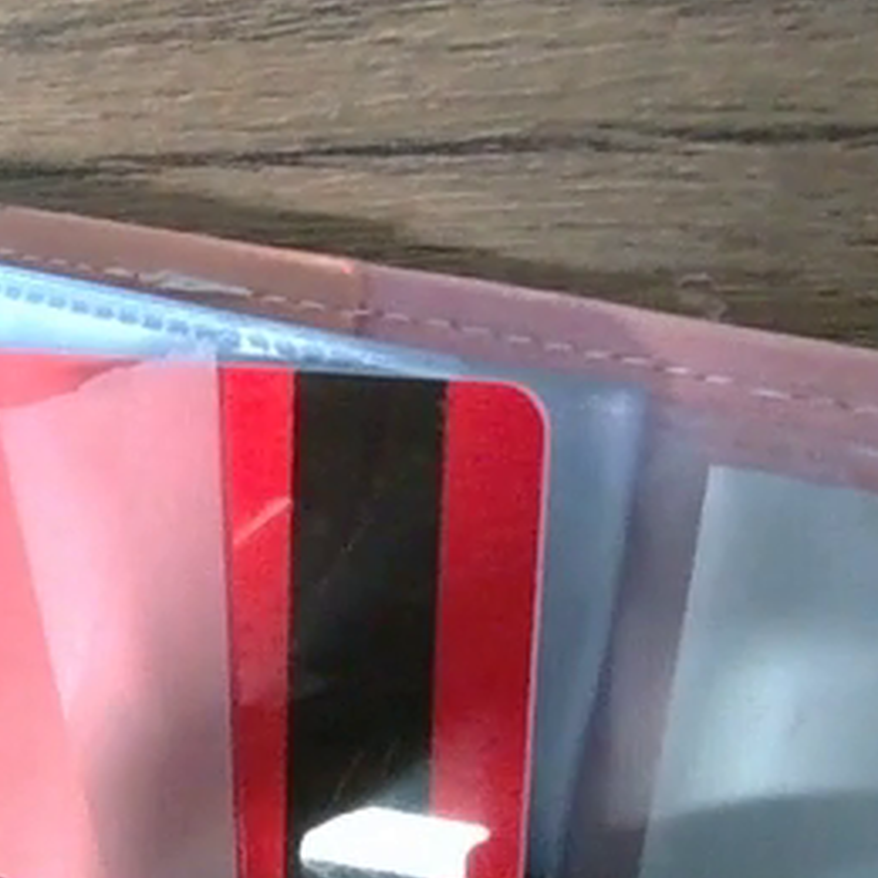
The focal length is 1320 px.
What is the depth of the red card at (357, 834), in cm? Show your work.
True size ≈ 2.0 cm
Edge pixels: (241, 834), (521, 834)
Size in the image = 521 - 241 = 280 px
Distance from the camera = focal length · true size / size in the image = 1320 · 2.0 / 280 = 9.4 cm
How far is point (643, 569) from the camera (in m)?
0.084
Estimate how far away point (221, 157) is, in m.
0.107
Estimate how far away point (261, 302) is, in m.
0.103
